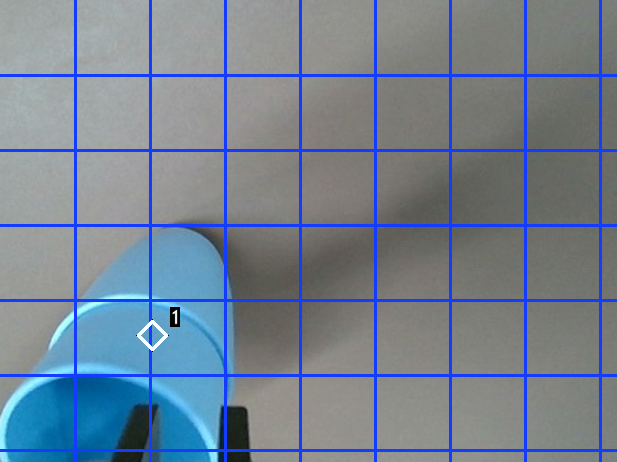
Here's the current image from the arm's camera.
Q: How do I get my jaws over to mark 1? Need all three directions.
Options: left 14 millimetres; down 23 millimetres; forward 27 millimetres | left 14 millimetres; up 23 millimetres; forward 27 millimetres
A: left 14 millimetres; up 23 millimetres; forward 27 millimetres
